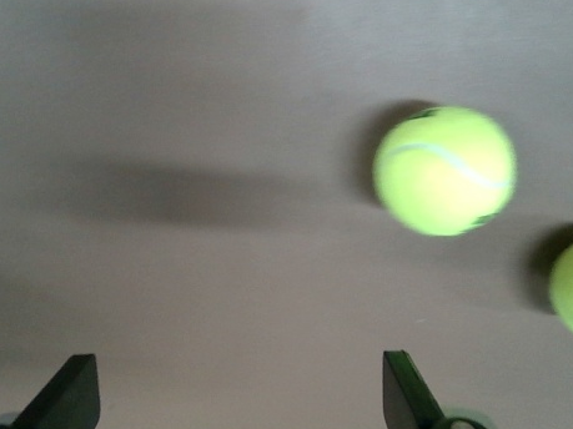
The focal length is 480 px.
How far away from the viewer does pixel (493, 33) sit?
25.9 cm
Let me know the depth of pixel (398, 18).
25.4 cm
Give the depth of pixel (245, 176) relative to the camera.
28.4 cm
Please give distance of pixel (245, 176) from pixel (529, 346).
23.1 cm
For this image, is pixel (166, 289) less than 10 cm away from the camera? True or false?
false
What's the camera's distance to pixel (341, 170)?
28.6 cm
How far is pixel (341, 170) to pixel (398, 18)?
9.0 cm
